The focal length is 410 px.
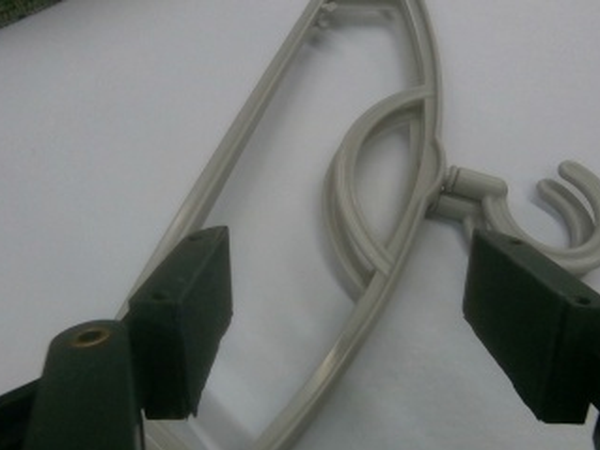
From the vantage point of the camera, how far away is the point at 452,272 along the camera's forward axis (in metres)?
0.189

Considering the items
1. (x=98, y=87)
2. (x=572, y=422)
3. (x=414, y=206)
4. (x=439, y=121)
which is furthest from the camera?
(x=98, y=87)

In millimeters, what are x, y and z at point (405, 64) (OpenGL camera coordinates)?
(69, 105, -265)

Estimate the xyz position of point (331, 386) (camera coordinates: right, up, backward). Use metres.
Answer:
(0.013, -0.065, -0.163)

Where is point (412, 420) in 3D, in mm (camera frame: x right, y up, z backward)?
(44, -77, -158)

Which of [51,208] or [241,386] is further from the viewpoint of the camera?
[51,208]

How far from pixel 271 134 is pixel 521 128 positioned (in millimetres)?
146

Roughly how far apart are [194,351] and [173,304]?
1.2 cm

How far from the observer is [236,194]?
0.216 meters

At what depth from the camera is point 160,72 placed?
26.7 cm

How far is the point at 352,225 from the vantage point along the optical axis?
0.631ft

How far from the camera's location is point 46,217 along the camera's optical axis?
21.2cm

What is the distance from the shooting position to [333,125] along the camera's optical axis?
0.239 metres

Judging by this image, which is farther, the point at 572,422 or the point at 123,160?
the point at 123,160

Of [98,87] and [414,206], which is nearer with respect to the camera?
[414,206]

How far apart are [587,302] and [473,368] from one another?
0.365 ft

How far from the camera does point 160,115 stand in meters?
0.247

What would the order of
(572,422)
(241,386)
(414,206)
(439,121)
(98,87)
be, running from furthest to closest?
(98,87) > (439,121) > (414,206) > (241,386) > (572,422)

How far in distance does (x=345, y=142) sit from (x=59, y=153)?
0.161m

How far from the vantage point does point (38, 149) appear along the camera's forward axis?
0.774 ft

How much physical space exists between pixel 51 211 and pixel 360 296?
16.3 centimetres

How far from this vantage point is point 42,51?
281mm

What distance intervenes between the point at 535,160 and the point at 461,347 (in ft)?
0.386
